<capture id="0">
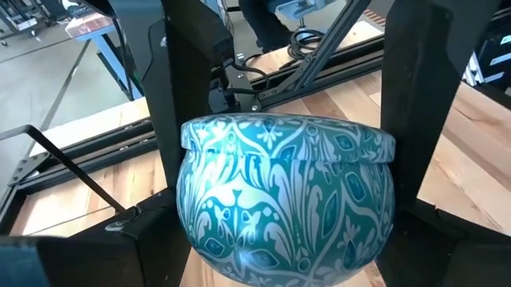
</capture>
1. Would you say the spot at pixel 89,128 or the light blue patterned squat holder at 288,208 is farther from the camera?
The spot at pixel 89,128
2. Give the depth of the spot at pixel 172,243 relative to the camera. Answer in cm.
7.5 cm
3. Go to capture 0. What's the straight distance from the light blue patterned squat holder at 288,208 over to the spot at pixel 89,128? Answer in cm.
69.6 cm
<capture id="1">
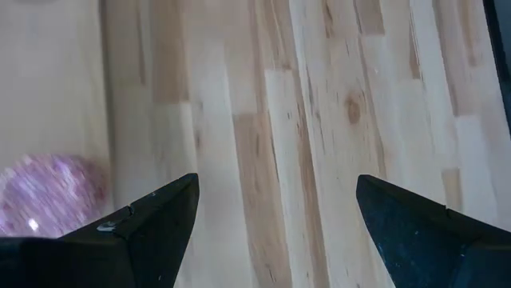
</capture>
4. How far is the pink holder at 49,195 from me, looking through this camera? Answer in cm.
17.3 cm
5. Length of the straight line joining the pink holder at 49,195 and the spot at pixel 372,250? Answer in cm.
32.9 cm
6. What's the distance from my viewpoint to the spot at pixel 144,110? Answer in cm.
27.4 cm
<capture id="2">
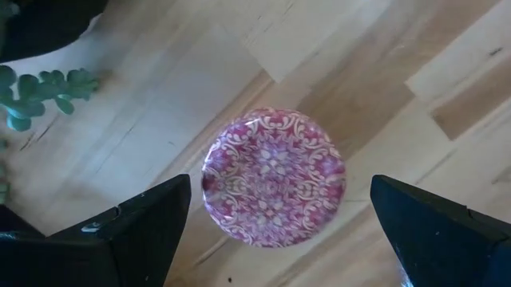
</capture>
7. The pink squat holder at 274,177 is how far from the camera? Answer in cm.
10.9 cm
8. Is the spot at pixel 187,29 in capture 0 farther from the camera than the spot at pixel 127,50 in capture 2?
No
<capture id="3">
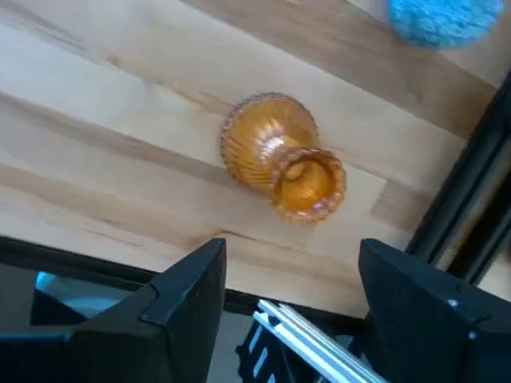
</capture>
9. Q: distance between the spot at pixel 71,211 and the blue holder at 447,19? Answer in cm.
26.7 cm
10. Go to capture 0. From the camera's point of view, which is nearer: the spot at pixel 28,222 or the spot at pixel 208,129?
The spot at pixel 208,129
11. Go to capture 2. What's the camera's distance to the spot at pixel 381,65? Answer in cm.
13.5 cm
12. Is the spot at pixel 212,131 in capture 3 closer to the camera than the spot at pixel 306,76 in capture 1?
Yes
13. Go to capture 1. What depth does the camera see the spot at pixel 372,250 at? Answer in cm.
31.4 cm
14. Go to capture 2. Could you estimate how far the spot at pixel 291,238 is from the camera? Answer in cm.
11.5 cm
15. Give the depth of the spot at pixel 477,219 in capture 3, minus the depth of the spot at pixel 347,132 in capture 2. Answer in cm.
15.1 cm
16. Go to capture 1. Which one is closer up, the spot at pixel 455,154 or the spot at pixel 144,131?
The spot at pixel 144,131
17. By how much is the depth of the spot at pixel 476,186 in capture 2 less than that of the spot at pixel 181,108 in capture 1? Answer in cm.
13.1 cm
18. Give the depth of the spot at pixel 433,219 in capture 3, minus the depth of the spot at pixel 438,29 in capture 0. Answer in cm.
22.6 cm
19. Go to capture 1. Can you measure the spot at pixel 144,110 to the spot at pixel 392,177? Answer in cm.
30.9 cm
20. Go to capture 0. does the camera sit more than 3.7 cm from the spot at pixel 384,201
Yes
